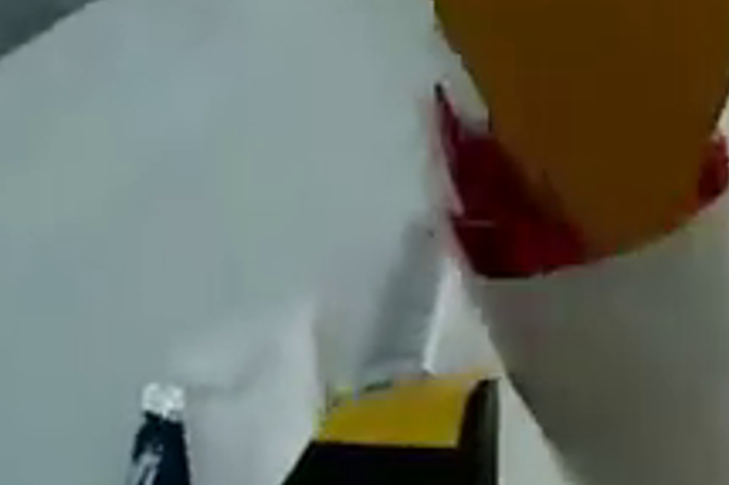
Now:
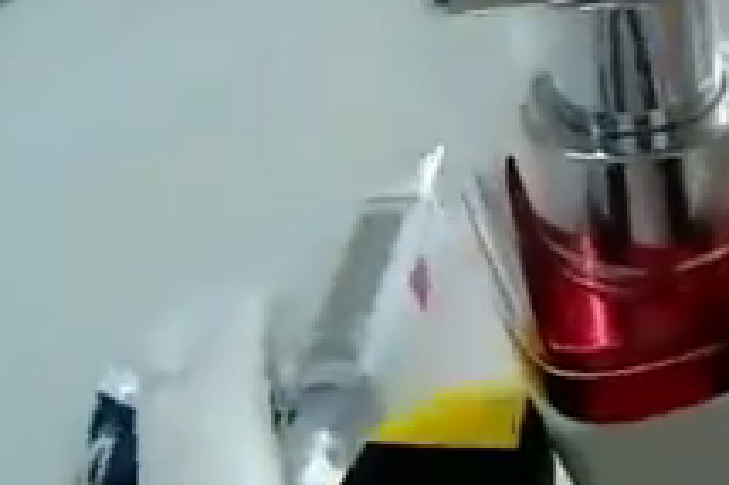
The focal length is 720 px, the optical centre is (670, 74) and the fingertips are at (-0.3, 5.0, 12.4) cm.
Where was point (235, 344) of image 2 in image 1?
[289, 353]
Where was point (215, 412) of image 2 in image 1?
[272, 420]
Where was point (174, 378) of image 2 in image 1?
[226, 390]
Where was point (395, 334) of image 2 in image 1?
[452, 334]
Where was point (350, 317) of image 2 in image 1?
[409, 319]
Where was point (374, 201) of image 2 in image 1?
[419, 211]
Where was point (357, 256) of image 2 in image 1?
[411, 262]
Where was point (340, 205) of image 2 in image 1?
[379, 220]
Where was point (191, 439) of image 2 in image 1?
[247, 449]
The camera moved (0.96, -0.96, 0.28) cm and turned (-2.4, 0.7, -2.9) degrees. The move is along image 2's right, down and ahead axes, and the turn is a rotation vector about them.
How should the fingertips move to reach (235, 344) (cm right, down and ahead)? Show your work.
Same point in image 1: (289, 353)
Lens distortion: too large to triangulate
Depth: about 19.7 cm
Right of the camera: about -14.6 cm
Down from the camera: about 9.1 cm
From the fingertips = (right, down, depth) - fingertips = (-14.6, 9.1, 19.7) - (-0.3, 5.0, 12.4) = (-14.3, 4.1, 7.3) cm
Between the fingers? no
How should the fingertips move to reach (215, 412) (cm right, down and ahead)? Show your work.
Same point in image 1: (272, 420)
Lens distortion: too large to triangulate
Depth: about 16.4 cm
Right of the camera: about -13.5 cm
Down from the camera: about 10.0 cm
From the fingertips = (right, down, depth) - fingertips = (-13.5, 10.0, 16.4) - (-0.3, 5.0, 12.4) = (-13.2, 5.0, 4.0) cm
Between the fingers? no
